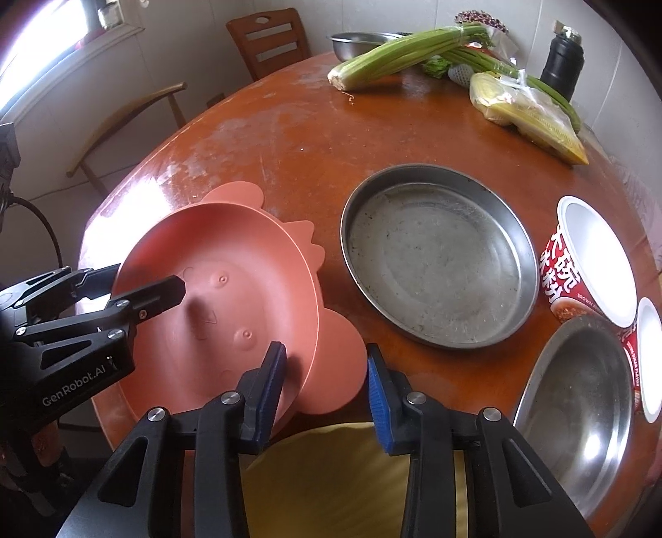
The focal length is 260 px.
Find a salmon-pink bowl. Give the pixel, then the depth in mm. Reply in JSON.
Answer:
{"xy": [231, 248], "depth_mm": 158}

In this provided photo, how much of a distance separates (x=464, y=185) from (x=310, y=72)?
0.37 meters

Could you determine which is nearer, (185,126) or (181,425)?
(181,425)

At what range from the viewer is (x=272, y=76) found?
0.35 m

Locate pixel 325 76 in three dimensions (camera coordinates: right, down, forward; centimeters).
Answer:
(-0.1, -34.9, 32.7)

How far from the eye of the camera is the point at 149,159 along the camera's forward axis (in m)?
0.24

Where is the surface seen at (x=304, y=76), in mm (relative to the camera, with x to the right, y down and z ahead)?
(-39, -356, 332)

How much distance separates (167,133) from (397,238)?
103.3 cm

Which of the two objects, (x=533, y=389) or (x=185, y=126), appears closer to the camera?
(x=533, y=389)

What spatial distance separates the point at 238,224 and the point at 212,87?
1.18m

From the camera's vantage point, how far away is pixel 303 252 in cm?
13.1

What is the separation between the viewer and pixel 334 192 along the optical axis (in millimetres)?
190

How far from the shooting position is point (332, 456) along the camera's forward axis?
0.10 m

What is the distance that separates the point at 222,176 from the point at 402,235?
16.8cm

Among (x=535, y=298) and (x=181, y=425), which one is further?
(x=535, y=298)

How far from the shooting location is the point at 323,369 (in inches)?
4.10

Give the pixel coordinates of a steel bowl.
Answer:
(579, 393)

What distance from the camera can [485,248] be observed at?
15.9cm

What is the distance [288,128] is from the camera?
0.787 ft

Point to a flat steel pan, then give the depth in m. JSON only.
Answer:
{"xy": [438, 256], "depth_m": 0.158}
